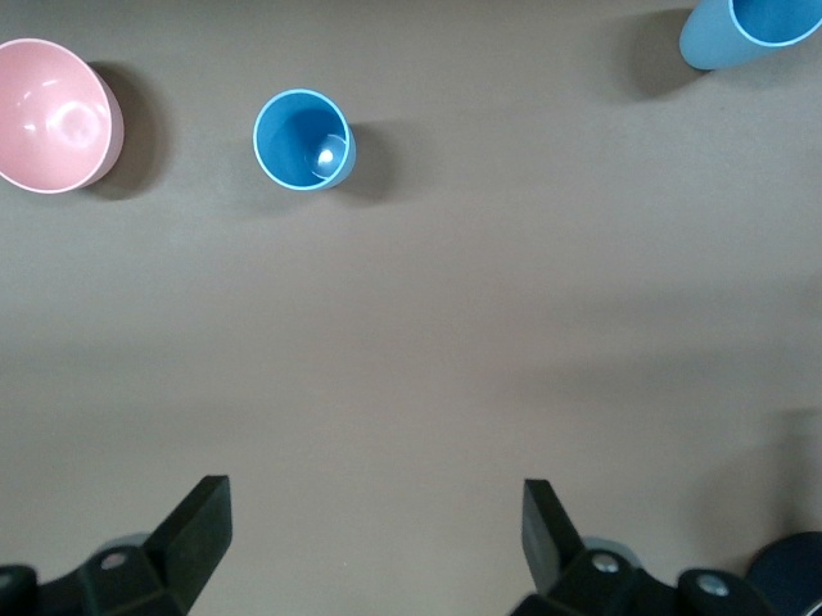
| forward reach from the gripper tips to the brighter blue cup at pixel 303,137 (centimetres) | 33.8 |
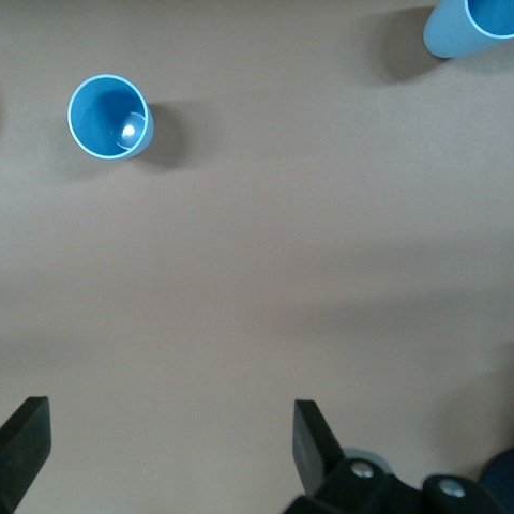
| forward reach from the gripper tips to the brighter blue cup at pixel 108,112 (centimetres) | 33.0 |
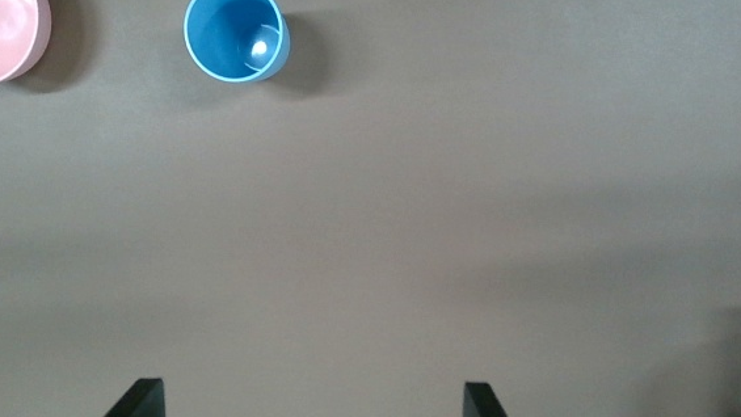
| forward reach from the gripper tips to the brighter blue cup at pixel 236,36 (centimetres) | 34.1 |
